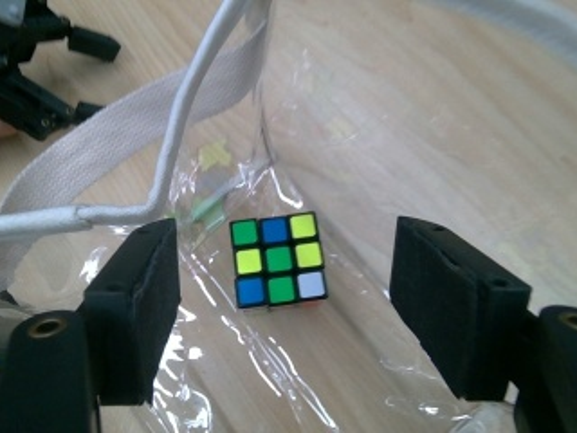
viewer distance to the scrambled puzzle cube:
25.0 centimetres
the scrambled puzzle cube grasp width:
5.4 centimetres
